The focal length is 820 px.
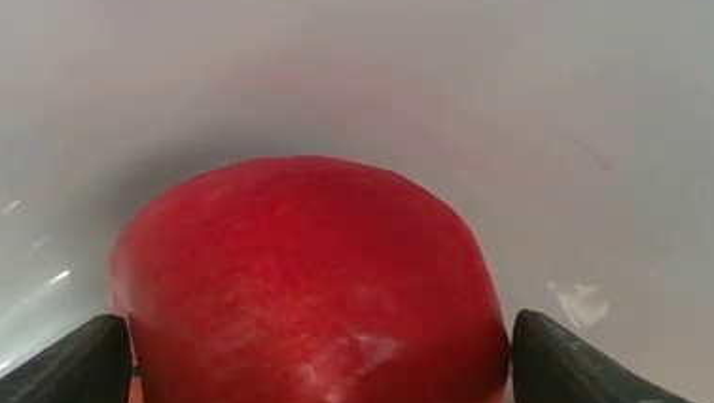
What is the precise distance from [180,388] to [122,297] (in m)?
0.022

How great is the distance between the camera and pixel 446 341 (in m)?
0.130

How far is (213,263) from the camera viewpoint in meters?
0.130

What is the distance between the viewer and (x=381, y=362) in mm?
124

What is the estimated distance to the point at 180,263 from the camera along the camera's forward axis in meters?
0.132

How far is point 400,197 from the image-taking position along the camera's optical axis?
5.62 inches

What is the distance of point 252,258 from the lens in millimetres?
129

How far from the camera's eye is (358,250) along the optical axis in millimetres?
130

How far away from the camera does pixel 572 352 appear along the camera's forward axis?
0.122 metres

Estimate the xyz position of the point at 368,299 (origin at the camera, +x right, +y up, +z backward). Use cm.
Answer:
(0.2, -1.5, -12.6)

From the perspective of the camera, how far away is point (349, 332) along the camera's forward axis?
0.405ft

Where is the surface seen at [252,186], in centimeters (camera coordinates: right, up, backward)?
(-1.8, 0.2, -13.9)

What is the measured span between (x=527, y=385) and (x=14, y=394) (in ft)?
0.264

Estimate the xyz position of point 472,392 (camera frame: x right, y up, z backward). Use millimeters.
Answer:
(19, -31, -133)

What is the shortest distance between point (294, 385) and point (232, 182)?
39mm
